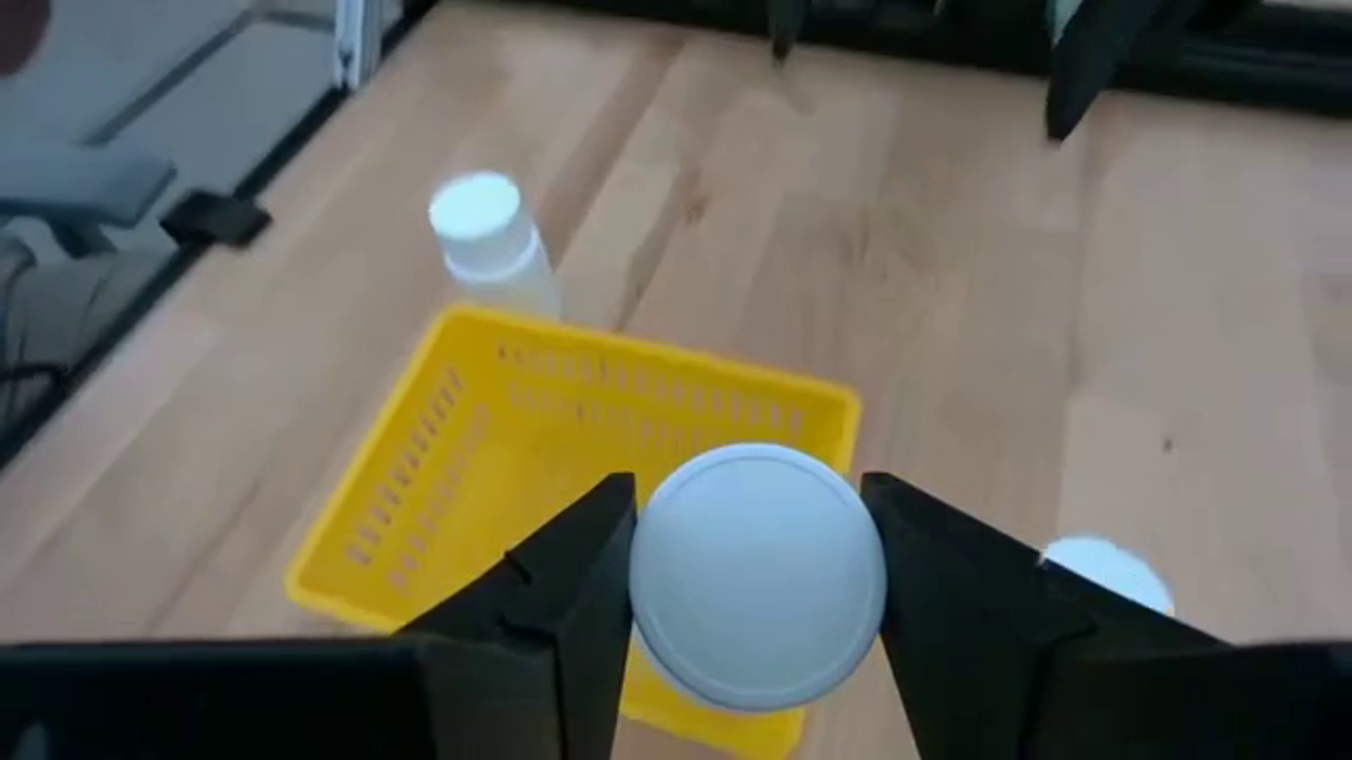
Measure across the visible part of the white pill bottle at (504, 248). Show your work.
Actual span: about 3.8 cm
Edges: (449, 269), (540, 236)
Apparent span = sqrt((540 - 449)^2 + (269 - 236)^2) = 97 px
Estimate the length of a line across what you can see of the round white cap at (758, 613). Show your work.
Actual span: about 3.7 cm
Edges: (758, 444), (758, 710)
Apparent span = 710 - 444 = 266 px
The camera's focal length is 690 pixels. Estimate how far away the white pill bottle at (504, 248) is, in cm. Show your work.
Distance from the camera = focal length * actual span / apparent span = 690 * 3.8 / 97 = 27.0 cm
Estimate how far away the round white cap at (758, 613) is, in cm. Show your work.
Distance from the camera = focal length * actual span / apparent span = 690 * 3.7 / 266 = 9.6 cm
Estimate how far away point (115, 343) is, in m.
0.33
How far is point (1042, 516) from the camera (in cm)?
25.5
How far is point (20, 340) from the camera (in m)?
0.67
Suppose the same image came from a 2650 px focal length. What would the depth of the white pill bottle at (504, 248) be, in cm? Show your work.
Distance from the camera = focal length * actual span / apparent span = 2650 * 3.8 / 97 = 103.8 cm
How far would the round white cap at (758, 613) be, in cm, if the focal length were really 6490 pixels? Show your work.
Distance from the camera = focal length * actual span / apparent span = 6490 * 3.7 / 266 = 90.3 cm
